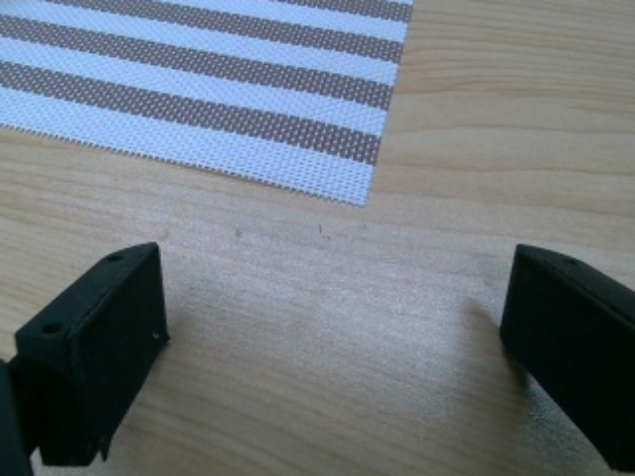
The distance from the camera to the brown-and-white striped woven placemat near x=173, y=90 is 0.139 metres.
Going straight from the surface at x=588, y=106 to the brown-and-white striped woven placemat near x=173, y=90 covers 0.135 metres.
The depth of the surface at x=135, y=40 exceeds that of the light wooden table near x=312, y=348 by 0.049 metres.
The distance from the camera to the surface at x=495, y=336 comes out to 0.104 metres.
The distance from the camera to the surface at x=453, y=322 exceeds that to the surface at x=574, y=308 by 0.034 metres.
